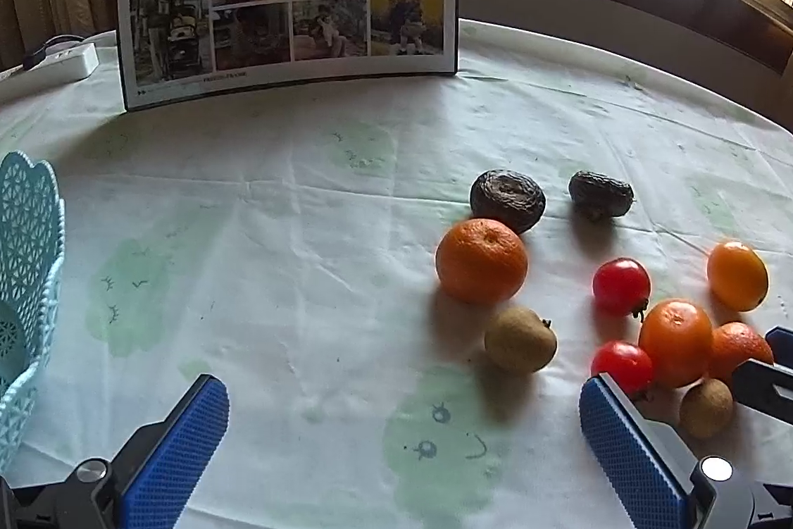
Operator: Is the large orange at (481, 258) more than 20 millimeters in width?
[1] Yes [2] No
Robot: [1]
Operator: What distance separates the large orange at (481, 258) from the red tomato at (625, 363)?
[1] 154 millimeters [2] 73 millimeters [3] 35 millimeters
Robot: [2]
